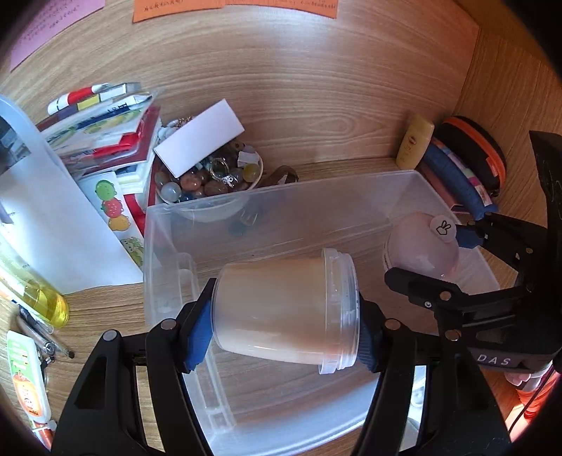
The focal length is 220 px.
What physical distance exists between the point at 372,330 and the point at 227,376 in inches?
4.87

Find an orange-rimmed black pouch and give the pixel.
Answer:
[474, 154]

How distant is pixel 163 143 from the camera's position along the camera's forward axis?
14.5 centimetres

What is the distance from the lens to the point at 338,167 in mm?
309

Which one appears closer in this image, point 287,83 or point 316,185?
point 316,185

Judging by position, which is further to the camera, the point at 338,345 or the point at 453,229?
the point at 453,229

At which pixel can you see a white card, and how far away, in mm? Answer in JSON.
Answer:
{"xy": [200, 137], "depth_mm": 153}

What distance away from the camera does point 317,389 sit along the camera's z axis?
0.430 ft

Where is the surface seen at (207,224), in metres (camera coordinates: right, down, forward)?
(-0.062, -0.002, 0.175)

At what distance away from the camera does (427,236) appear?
12.1cm

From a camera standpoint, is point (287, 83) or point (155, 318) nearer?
point (155, 318)

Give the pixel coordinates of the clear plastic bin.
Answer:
(403, 189)

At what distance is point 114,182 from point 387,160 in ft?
1.272

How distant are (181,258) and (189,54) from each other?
196mm

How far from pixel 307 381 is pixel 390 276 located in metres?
0.102

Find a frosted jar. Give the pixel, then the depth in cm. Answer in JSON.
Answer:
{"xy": [277, 309], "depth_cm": 8.7}

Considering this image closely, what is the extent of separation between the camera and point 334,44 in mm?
175

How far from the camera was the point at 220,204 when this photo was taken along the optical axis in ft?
0.505

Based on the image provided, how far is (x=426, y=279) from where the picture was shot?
10.7 centimetres

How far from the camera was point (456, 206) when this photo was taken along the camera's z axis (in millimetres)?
261

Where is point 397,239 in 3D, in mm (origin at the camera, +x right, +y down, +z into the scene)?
(80, 8, 133)
